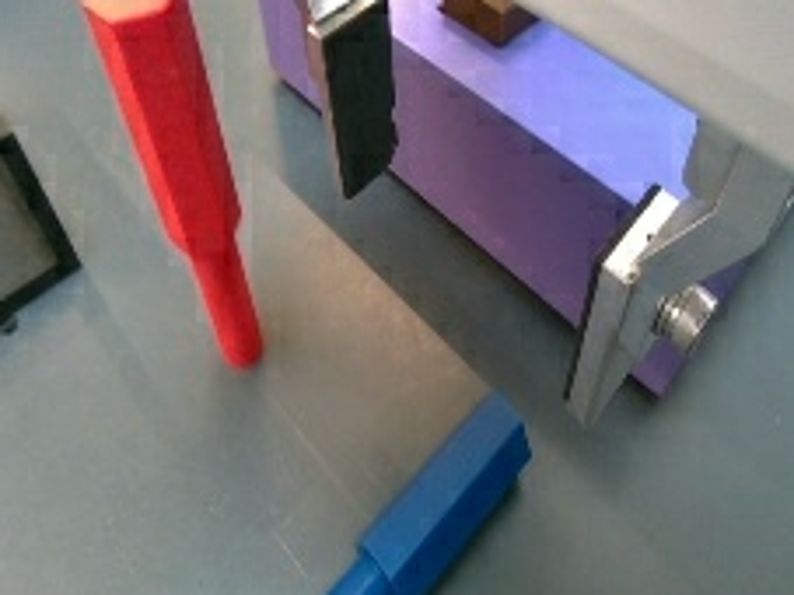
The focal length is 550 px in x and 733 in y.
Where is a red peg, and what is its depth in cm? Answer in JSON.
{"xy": [141, 22], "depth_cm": 12.1}
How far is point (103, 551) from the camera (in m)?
0.168
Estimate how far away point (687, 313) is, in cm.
11.2
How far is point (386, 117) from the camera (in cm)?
17.2
